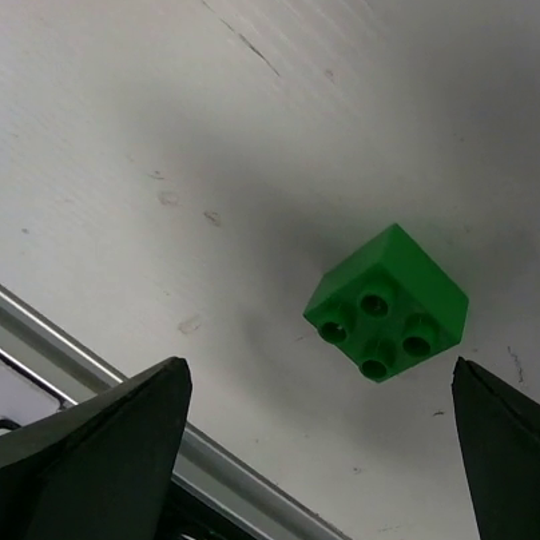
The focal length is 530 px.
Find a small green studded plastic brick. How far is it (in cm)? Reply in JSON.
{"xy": [385, 306], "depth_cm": 13.5}
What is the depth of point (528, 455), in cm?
8.9
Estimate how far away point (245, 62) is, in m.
0.124
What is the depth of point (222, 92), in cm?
13.1
